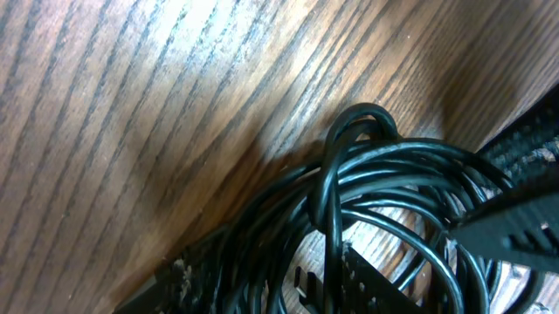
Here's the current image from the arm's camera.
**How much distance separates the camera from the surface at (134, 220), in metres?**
approx. 0.107 metres

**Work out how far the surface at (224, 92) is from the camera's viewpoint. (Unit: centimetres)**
approx. 10.4 centimetres

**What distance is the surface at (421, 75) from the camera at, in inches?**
approx. 4.7 inches

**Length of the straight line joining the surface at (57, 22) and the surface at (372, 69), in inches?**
approx. 4.4 inches

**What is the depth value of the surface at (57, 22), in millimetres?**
approx. 90 millimetres

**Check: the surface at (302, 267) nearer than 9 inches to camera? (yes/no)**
yes

